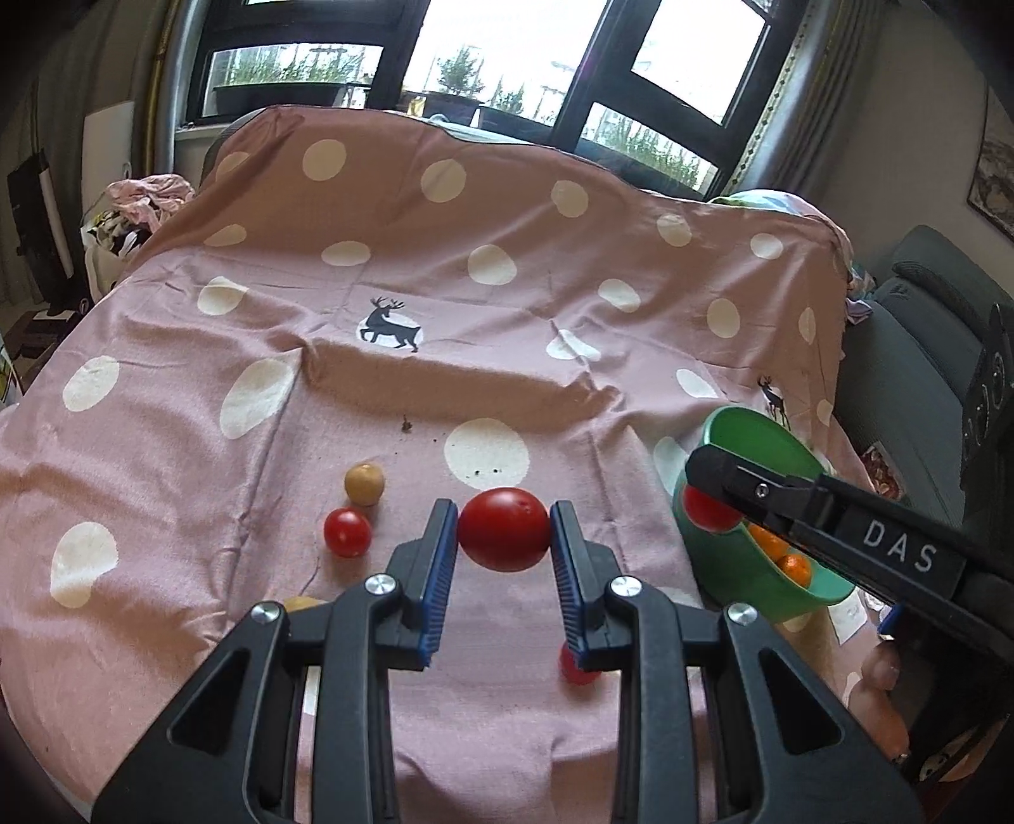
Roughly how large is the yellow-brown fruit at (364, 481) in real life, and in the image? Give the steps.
Actual span ≈ 2.9 cm
Edges: (361, 462), (368, 507)
Span in the image = √((368 − 361)² + (507 − 462)²) = 46 px
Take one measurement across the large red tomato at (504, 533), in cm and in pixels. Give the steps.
Actual span ≈ 2.7 cm
Edges: (504, 487), (504, 572)
Span in the image = 572 − 487 = 85 px
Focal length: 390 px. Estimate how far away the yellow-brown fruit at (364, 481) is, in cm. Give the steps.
Distance from the camera = focal length × actual span ÷ span in the image = 390 × 2.9 ÷ 46 = 24.6 cm
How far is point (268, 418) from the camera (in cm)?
22.2
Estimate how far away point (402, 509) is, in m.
0.246
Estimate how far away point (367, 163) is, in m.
0.462
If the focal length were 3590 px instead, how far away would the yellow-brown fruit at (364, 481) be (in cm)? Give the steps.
Distance from the camera = focal length × actual span ÷ span in the image = 3590 × 2.9 ÷ 46 = 226.3 cm
